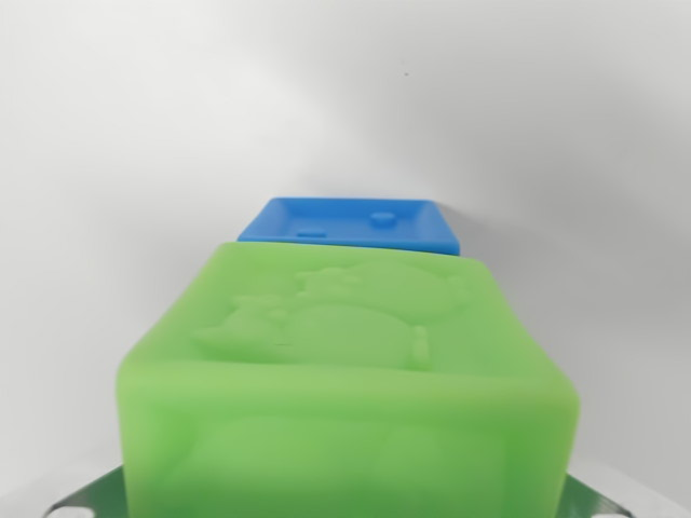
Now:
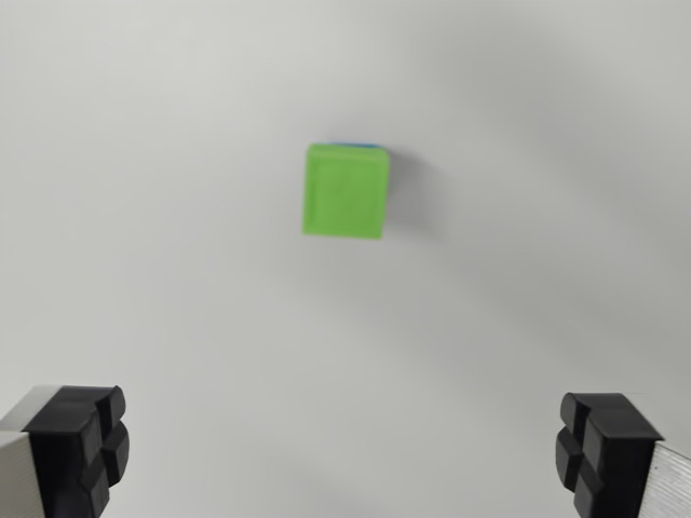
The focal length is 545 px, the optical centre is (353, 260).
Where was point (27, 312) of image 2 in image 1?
out of view
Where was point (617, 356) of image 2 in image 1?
out of view
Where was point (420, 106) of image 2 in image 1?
[547, 101]
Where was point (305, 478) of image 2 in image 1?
out of view
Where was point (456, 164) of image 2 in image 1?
[631, 249]
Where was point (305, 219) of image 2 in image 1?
out of view
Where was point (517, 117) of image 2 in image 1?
out of view
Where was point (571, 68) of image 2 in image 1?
out of view
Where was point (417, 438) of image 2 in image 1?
out of view
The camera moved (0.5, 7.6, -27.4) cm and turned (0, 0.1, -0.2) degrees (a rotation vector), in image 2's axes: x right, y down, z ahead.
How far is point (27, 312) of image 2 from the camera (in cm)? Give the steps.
Match in image 1: out of view, so can't triangulate
Depth: about 49.1 cm
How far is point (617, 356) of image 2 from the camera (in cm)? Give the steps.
Match in image 1: out of view, so can't triangulate
Depth: about 50.0 cm
